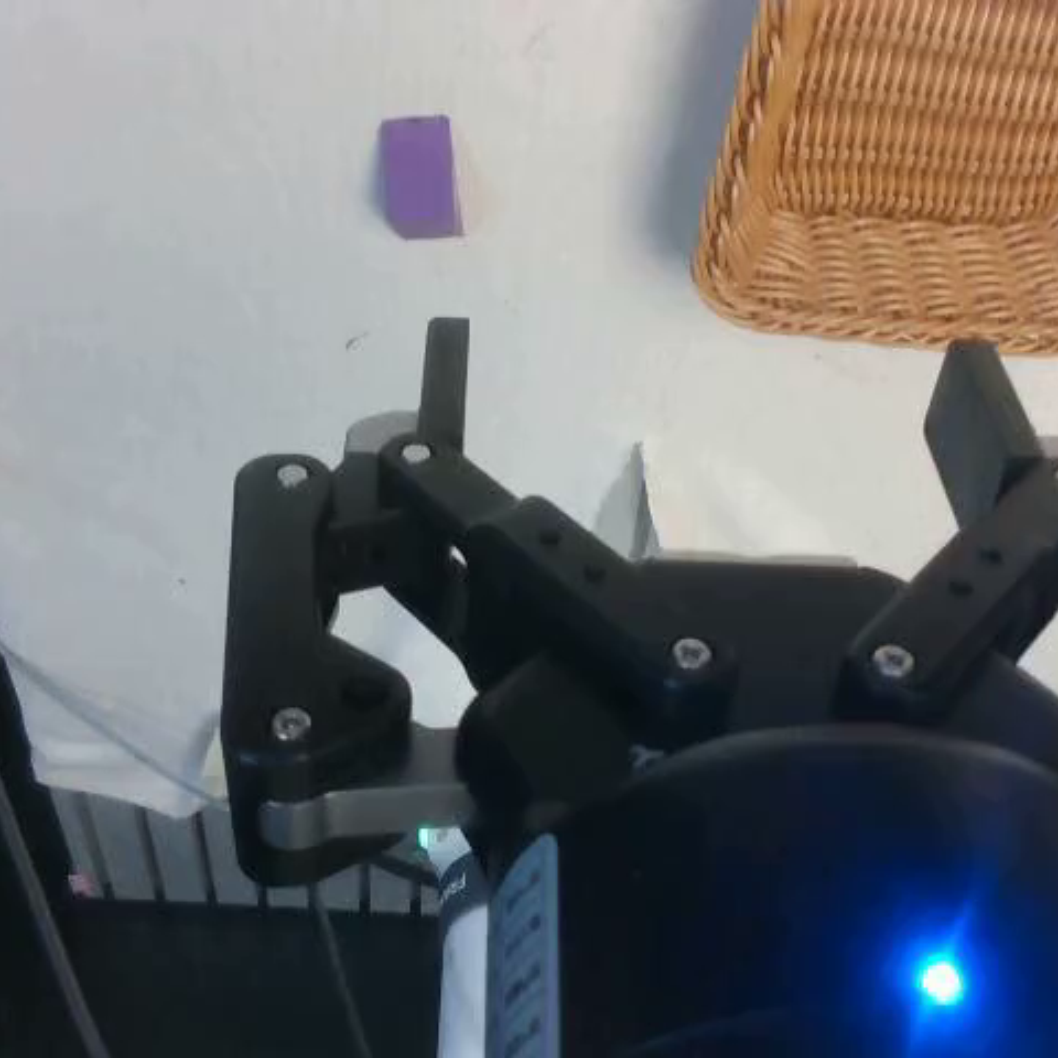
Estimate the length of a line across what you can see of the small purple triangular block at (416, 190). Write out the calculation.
Real size ≈ 5.0 cm
Edges: (408, 118), (422, 239)
Size in pixels = sqrt((422 - 408)^2 + (239 - 118)^2) = 122 px
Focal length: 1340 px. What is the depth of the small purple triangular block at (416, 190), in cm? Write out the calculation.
Depth = focal length * real size / size in pixels = 1340 * 5.0 / 122 = 54.9 cm
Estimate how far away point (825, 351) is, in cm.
64.7
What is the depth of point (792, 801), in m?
0.112
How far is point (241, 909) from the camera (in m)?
1.073
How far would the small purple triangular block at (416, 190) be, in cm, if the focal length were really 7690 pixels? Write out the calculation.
Depth = focal length * real size / size in pixels = 7690 * 5.0 / 122 = 315.2 cm
